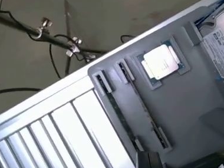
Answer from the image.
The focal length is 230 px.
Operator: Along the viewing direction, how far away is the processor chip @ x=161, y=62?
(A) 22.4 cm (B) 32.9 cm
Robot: (B)
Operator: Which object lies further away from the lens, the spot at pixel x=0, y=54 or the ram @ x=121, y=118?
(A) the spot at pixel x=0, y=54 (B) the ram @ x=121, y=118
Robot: (A)
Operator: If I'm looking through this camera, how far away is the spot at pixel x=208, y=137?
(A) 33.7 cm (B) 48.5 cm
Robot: (A)
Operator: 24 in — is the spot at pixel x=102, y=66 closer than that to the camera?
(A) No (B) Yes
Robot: (B)
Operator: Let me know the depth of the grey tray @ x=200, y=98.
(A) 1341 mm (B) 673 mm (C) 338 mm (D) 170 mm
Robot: (C)
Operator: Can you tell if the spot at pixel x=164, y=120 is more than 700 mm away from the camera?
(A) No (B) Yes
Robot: (A)
